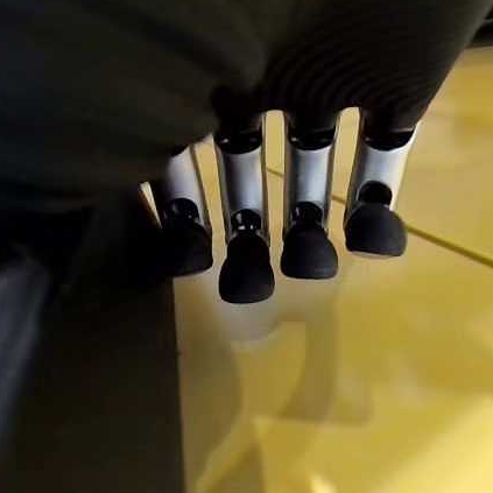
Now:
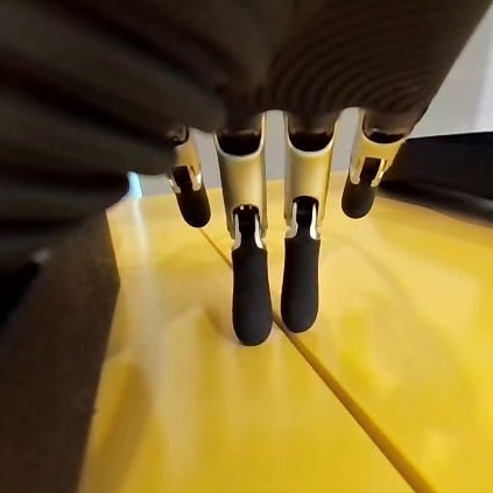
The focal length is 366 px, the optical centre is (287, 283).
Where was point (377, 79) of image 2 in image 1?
on the gripper
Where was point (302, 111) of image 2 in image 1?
on the gripper
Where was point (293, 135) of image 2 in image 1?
on the gripper
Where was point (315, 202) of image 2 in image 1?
on the gripper
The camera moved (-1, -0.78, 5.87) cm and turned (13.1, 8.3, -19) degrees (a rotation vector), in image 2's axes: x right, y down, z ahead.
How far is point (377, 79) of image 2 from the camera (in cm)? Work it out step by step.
In image 1: it moves with the camera, so can't triangulate
Depth by eye: about 6.7 cm
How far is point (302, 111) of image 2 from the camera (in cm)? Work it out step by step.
In image 1: it moves with the camera, so can't triangulate
Depth by eye: about 7.3 cm
